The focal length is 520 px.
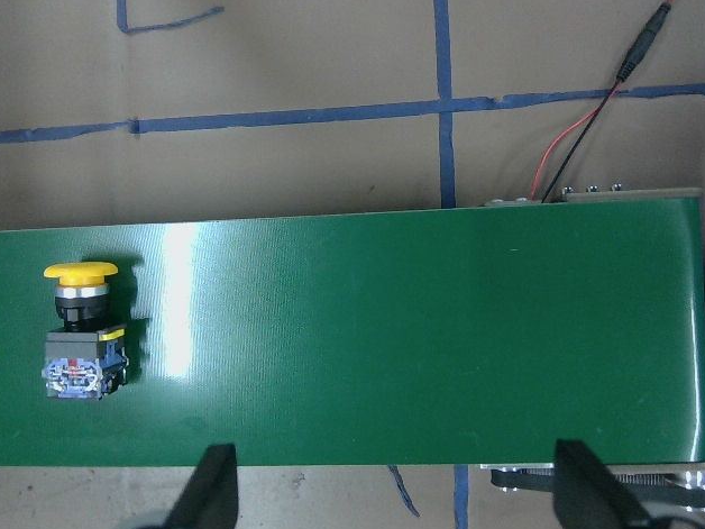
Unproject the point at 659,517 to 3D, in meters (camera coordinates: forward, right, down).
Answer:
(0.104, 0.062, 0.051)

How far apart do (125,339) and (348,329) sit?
0.142 m

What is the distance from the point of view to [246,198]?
1.291 ft

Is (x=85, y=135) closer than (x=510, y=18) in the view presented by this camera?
No

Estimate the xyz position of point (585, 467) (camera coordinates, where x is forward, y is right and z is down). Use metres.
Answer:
(0.127, 0.057, 0.050)

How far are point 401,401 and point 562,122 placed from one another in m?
0.228

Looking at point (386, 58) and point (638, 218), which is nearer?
point (638, 218)

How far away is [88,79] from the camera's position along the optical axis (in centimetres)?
40.6

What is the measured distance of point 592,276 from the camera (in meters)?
0.303

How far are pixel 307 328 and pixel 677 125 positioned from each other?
0.294 m

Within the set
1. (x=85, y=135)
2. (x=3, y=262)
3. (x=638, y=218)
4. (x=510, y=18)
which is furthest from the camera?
(x=85, y=135)

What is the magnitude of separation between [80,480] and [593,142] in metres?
0.461

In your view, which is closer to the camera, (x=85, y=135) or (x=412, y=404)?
(x=412, y=404)

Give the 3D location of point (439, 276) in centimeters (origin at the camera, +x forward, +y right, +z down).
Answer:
(31.1, 5.2, 0.7)

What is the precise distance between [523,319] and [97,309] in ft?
0.837

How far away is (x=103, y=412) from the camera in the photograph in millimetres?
329

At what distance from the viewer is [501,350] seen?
0.308 m

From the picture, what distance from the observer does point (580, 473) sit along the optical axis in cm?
12.7

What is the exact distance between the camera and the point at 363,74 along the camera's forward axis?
1.269 feet

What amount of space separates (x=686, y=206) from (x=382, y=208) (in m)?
0.190

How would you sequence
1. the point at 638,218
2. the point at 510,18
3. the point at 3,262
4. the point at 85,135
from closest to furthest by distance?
the point at 638,218, the point at 3,262, the point at 510,18, the point at 85,135

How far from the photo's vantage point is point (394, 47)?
385 millimetres

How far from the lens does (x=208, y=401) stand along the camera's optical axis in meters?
0.323
